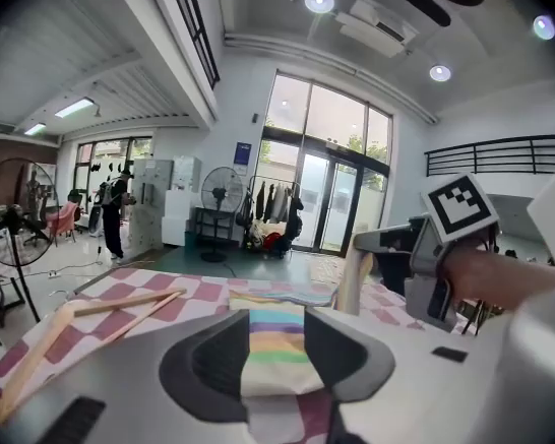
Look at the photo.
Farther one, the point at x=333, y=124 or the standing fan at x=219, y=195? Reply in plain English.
Between the point at x=333, y=124 and the standing fan at x=219, y=195, the one lying at greater depth is the point at x=333, y=124.

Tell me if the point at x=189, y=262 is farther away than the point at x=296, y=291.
Yes.

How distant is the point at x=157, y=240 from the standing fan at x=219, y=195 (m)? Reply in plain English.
The Euclidean distance from the standing fan at x=219, y=195 to the point at x=157, y=240 measures 1.60m.

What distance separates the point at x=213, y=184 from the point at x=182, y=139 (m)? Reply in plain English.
Taking depth into account, the point at x=213, y=184 and the point at x=182, y=139 are 1.56m apart.

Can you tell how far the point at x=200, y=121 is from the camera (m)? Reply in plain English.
Relative to the camera, the point at x=200, y=121 sits at a depth of 2.39m.

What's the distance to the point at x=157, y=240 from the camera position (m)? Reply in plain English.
From the viewpoint of this photo, the point at x=157, y=240 is 2.43m away.

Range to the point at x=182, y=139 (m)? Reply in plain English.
The point at x=182, y=139 lies at roughly 2.70m from the camera.

